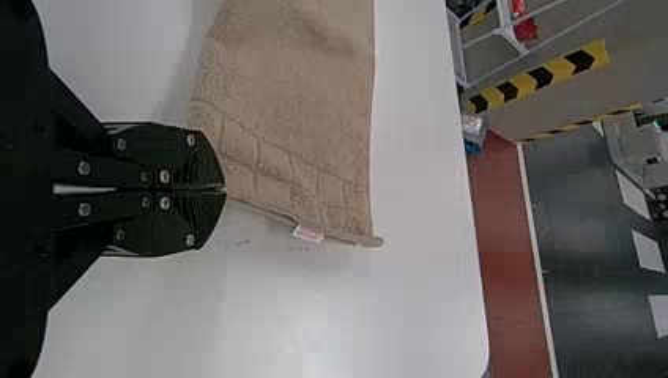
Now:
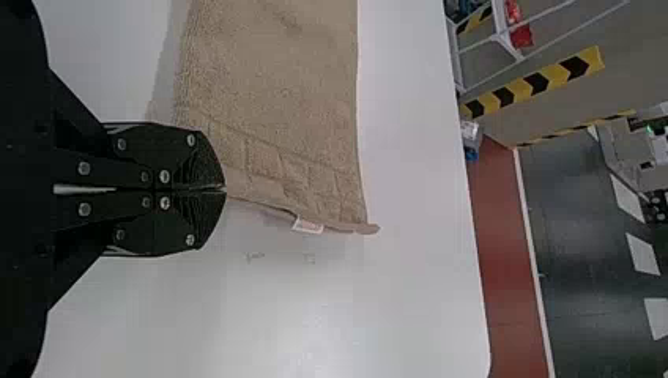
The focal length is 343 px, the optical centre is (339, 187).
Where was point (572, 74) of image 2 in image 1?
[577, 68]
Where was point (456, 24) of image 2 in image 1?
[459, 18]
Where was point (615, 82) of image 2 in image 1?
[621, 76]
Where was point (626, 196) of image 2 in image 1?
[631, 192]
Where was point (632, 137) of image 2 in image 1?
[639, 133]
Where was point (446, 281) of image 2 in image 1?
[444, 275]
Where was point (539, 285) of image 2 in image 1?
[542, 283]
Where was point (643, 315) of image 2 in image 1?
[648, 312]
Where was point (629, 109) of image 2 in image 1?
[634, 103]
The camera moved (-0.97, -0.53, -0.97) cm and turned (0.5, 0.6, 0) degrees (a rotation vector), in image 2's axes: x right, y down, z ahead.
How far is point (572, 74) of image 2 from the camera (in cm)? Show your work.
In image 1: (577, 68)
Lens distortion: small
Without the rotation = (577, 68) rotated by (-0.5, -0.6, 0) degrees = (571, 72)
Parallax in y = 72 - 74 = -2 px, too small to triangulate
Depth by eye ≈ 184.0 cm
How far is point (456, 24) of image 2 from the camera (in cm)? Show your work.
In image 1: (459, 18)
Lens distortion: small
Without the rotation = (459, 18) rotated by (-0.5, -0.6, 0) degrees = (454, 22)
Parallax in x = 454 - 456 = -2 px, too small to triangulate
Depth by eye ≈ 243.8 cm
